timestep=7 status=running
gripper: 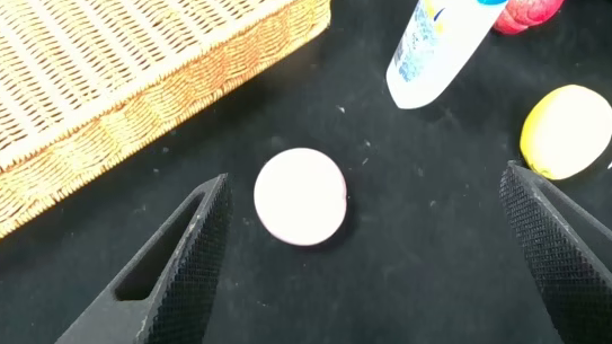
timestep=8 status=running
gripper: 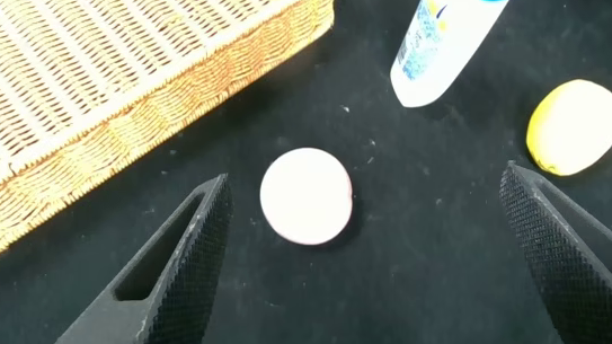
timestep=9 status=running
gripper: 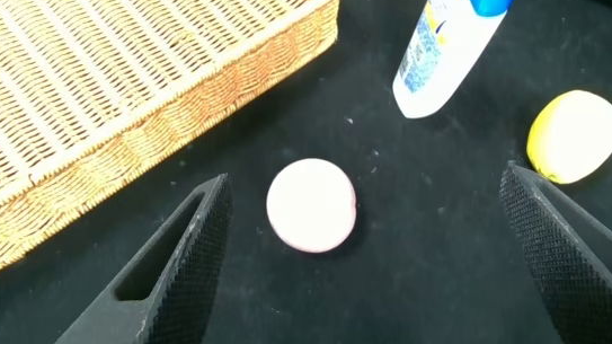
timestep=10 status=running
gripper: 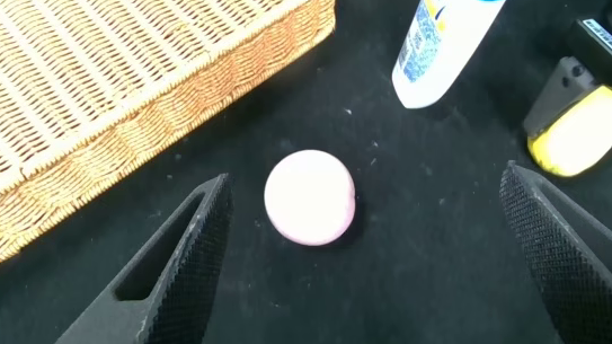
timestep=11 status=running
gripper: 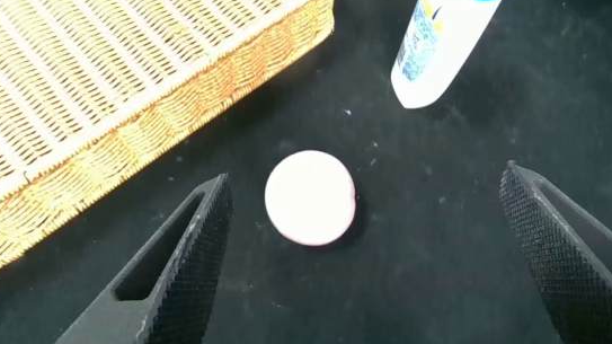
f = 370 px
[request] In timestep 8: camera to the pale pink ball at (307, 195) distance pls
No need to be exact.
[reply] Roughly 252 mm
